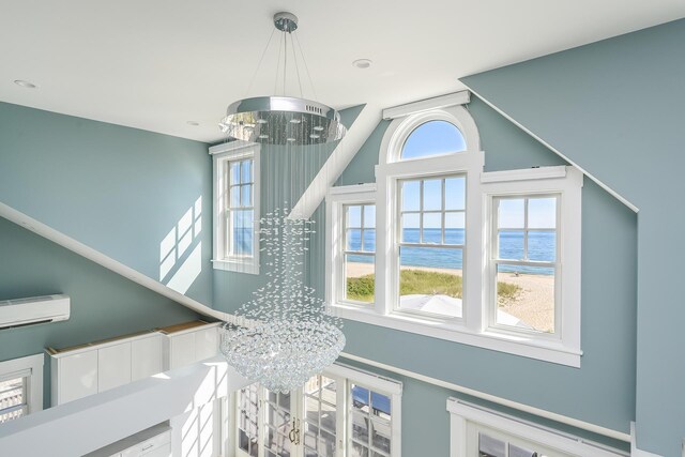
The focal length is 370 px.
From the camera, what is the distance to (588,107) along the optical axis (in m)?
2.35

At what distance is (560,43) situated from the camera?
233 cm

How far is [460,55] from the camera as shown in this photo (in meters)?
2.50

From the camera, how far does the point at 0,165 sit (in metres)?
3.49

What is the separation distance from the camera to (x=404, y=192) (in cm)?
363

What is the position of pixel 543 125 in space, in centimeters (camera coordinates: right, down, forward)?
(137, -70, 252)

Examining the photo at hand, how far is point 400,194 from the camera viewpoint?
3641 millimetres

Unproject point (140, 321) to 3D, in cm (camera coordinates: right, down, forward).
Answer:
(-286, 132, 526)

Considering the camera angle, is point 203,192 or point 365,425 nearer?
point 365,425

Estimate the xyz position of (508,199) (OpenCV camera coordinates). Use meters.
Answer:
(1.35, -0.23, 3.01)

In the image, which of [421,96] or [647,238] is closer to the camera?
[647,238]

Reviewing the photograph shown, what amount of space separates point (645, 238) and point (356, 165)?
2.46 metres

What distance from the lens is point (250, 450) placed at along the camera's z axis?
5.41m

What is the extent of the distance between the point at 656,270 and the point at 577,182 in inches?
28.9

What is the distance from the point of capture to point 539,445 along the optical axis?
2998mm

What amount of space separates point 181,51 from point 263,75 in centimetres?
60

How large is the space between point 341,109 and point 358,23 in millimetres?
1503

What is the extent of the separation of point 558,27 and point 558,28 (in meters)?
0.01

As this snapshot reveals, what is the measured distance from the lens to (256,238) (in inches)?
179

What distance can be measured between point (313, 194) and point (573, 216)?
2407 mm

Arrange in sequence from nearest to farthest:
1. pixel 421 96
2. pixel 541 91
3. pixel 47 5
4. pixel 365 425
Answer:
pixel 47 5 < pixel 541 91 < pixel 421 96 < pixel 365 425

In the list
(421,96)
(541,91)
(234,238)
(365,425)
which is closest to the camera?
(541,91)
